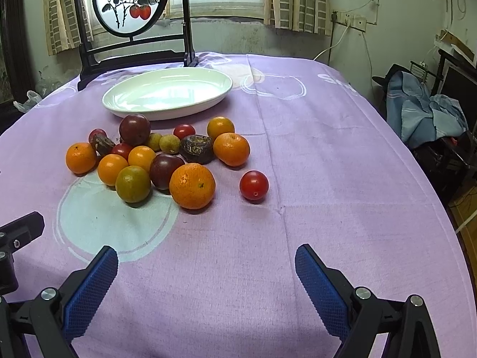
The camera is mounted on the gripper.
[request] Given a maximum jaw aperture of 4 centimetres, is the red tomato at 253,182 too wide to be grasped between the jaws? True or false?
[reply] false
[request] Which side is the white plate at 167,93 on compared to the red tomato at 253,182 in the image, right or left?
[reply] left
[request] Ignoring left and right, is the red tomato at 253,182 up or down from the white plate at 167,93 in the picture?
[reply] down
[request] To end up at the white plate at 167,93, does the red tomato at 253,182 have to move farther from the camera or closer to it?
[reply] farther
